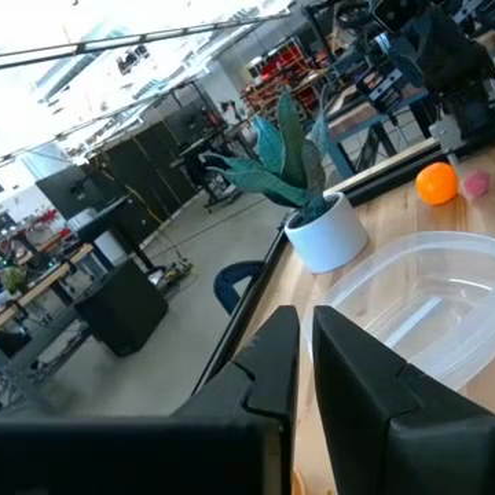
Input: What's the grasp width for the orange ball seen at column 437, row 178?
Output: About 51 millimeters
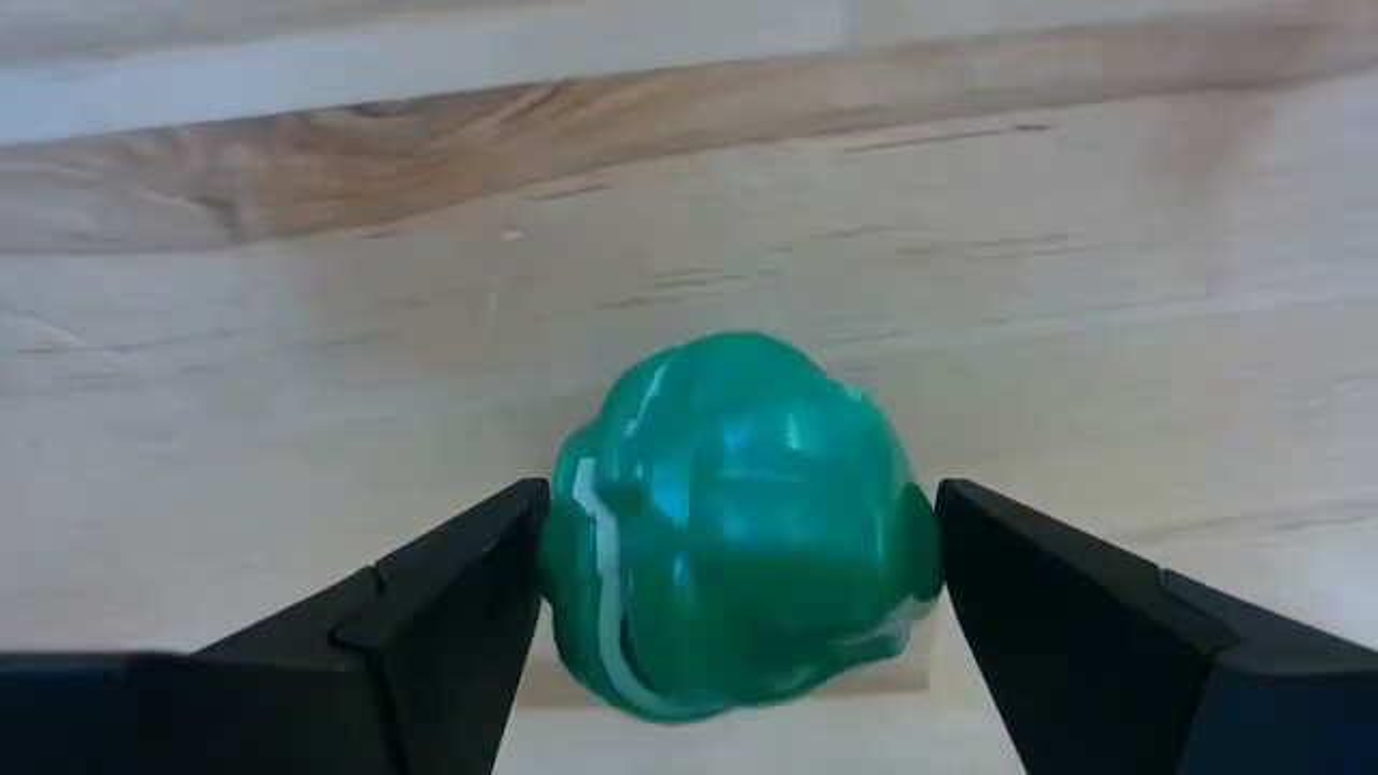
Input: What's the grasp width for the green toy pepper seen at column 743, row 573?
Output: About 50 millimeters
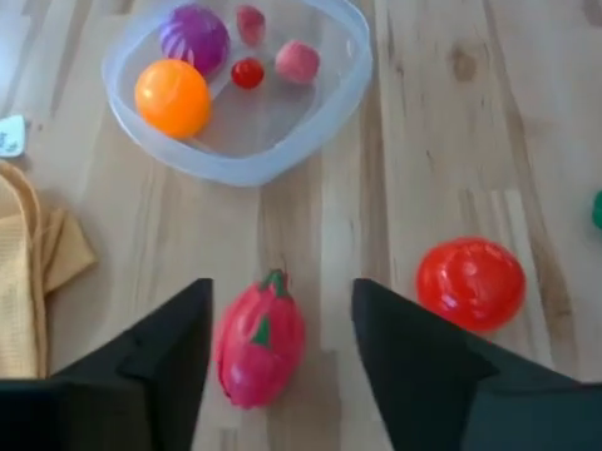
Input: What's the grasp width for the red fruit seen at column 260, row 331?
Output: About 46 millimeters
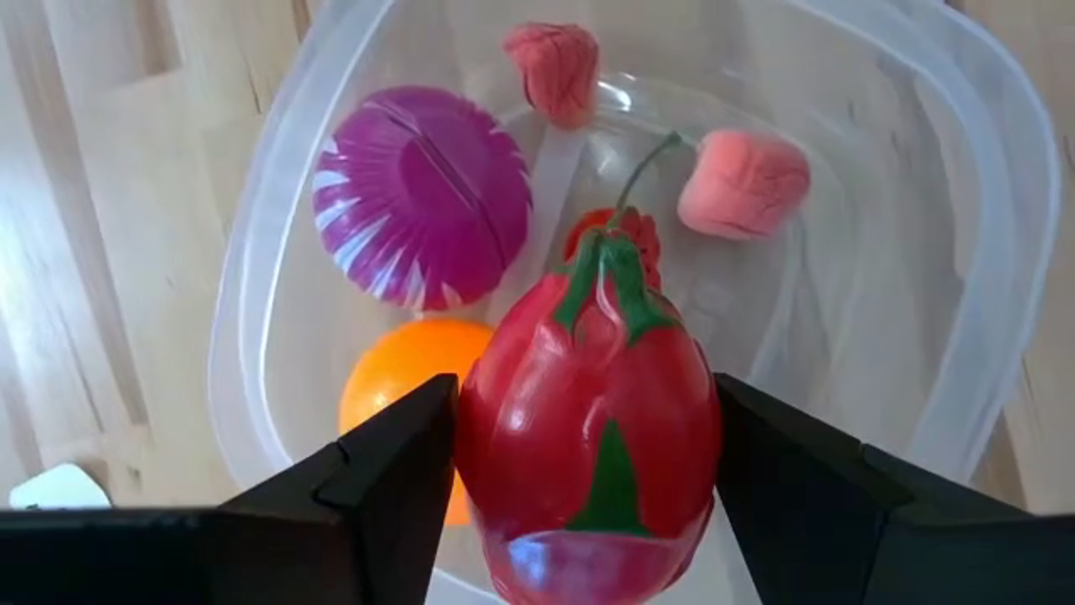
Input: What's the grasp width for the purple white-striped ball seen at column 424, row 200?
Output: About 49 millimeters
